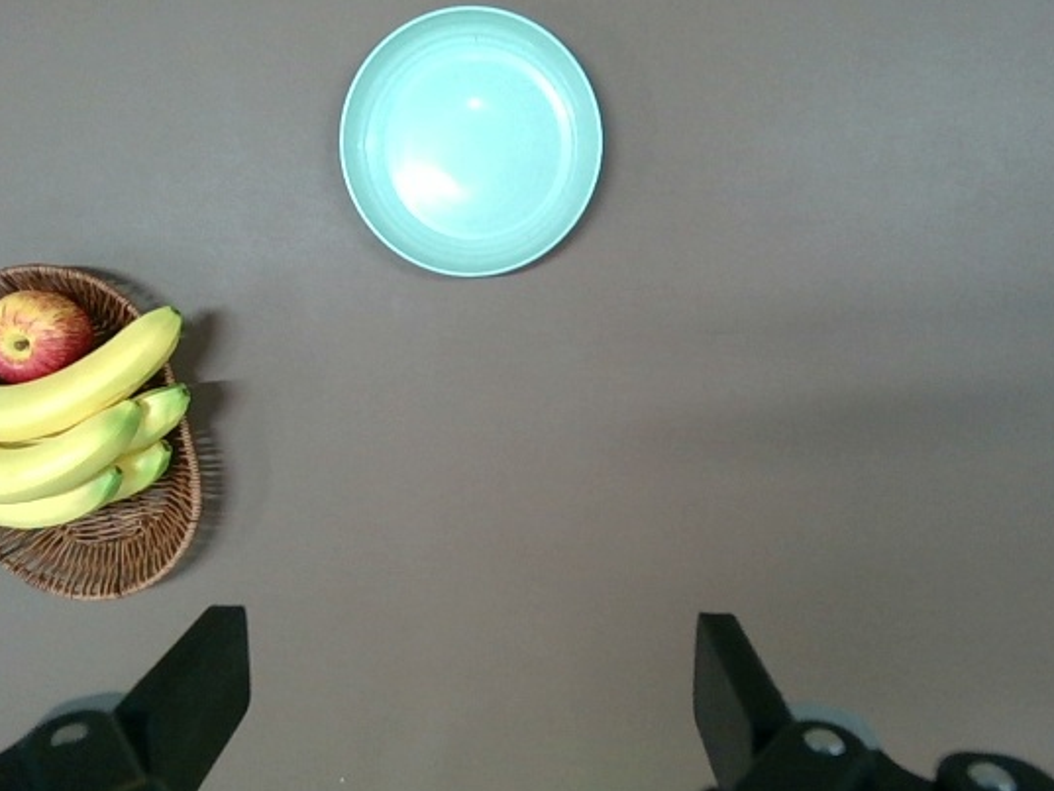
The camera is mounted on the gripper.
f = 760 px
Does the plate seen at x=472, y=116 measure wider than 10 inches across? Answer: no
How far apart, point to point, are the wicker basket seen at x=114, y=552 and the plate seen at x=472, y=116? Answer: ~18.6 inches
